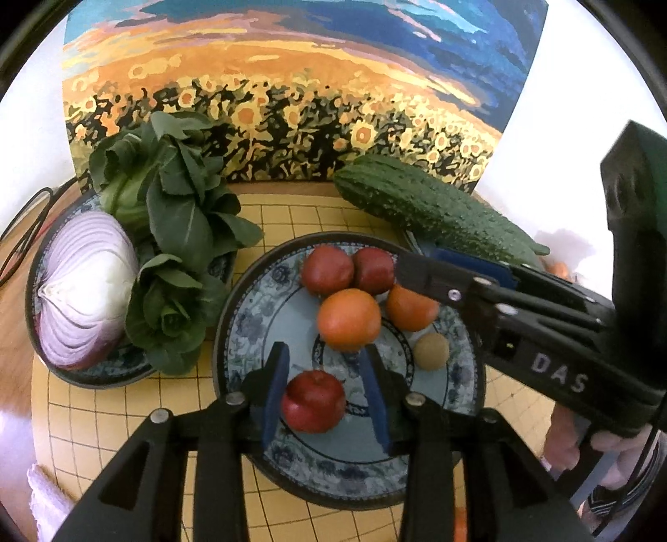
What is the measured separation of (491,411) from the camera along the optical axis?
0.064m

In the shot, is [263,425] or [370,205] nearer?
[263,425]

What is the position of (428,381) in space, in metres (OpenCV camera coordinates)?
(0.070, 0.064, 0.150)

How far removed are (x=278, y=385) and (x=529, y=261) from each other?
0.272 metres

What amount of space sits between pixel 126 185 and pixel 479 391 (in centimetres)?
26.2

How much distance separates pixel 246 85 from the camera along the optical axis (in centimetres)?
14.6

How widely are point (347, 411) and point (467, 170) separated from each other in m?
0.332

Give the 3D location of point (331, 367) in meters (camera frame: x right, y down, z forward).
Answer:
(0.005, 0.048, 0.141)

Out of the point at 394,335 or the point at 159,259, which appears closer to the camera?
the point at 159,259

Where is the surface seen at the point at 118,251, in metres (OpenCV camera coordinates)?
(-0.098, -0.016, 0.093)

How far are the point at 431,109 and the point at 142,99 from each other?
0.877 feet

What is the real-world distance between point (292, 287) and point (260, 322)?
3.2 cm

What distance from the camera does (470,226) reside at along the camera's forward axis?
183mm

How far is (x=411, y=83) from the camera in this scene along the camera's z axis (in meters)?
0.175

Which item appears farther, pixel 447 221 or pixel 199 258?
pixel 447 221

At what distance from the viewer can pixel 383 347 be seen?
15.6cm

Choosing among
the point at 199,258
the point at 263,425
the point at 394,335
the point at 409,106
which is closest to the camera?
the point at 263,425

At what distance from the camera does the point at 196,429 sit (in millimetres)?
65

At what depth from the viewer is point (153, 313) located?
0.318 feet

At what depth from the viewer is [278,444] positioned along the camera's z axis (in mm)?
107

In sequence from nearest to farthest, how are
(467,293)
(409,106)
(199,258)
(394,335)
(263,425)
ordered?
(263,425)
(467,293)
(199,258)
(394,335)
(409,106)

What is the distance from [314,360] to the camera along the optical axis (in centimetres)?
14.1

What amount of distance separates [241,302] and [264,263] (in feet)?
0.093
